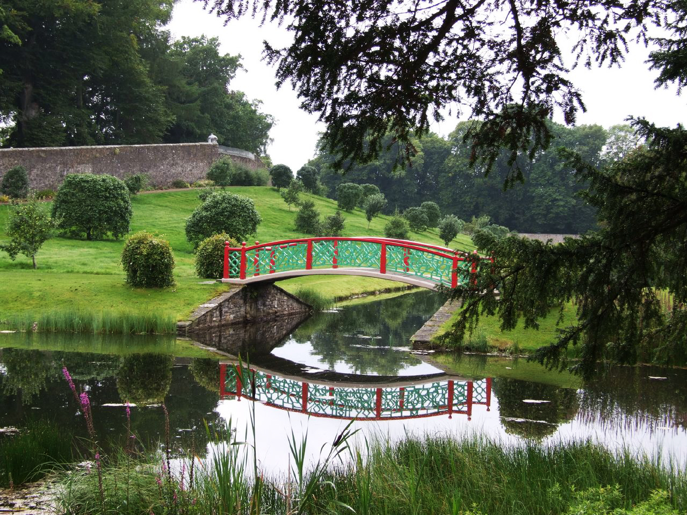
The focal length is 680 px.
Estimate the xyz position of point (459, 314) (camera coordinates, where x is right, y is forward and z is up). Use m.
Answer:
(1.12, 6.59, -0.55)

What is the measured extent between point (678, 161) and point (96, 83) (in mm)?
40676

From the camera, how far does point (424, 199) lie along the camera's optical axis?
219 ft

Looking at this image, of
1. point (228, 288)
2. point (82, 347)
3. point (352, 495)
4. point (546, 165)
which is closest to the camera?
point (352, 495)

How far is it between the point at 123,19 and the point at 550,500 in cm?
3898

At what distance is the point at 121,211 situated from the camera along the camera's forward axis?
2463cm

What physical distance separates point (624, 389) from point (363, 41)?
293 inches

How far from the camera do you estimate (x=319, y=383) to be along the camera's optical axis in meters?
10.9

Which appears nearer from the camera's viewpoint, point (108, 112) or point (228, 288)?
point (228, 288)

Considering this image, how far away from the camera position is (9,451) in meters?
5.86

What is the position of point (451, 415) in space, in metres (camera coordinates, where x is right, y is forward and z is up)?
(1.39, 8.80, -2.03)

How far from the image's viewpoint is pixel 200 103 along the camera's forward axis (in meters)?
46.7

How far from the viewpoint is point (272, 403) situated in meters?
9.31

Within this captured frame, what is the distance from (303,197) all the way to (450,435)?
34.4 m

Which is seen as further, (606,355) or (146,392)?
(146,392)

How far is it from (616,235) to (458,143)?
62.0m

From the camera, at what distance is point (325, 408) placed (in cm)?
916

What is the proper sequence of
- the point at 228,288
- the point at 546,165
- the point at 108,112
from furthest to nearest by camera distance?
1. the point at 546,165
2. the point at 108,112
3. the point at 228,288

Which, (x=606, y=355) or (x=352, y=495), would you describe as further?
(x=606, y=355)

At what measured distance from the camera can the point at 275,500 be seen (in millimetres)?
5067

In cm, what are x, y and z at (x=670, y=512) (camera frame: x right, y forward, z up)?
(185, 386, -144)

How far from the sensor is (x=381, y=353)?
13.8 meters

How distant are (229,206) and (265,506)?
61.6 ft
